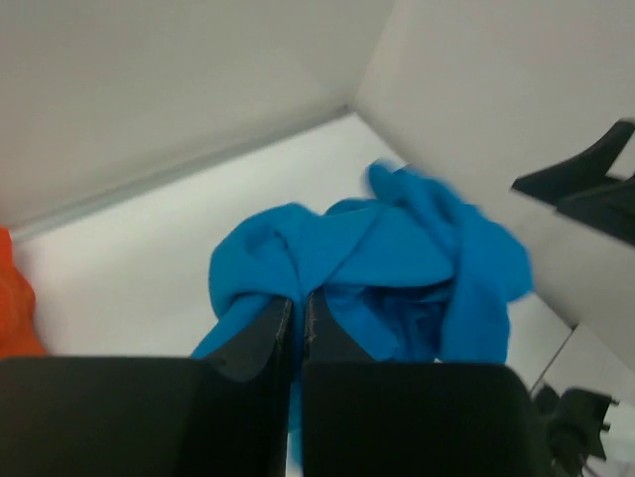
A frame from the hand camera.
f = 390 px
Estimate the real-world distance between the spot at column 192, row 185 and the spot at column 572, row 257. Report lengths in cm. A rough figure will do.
76
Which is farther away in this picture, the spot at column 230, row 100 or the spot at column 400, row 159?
spot at column 400, row 159
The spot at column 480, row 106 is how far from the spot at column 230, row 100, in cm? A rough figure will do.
48
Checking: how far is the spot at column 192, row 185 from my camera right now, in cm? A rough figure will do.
76
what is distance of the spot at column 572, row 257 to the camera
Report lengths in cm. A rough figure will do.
76
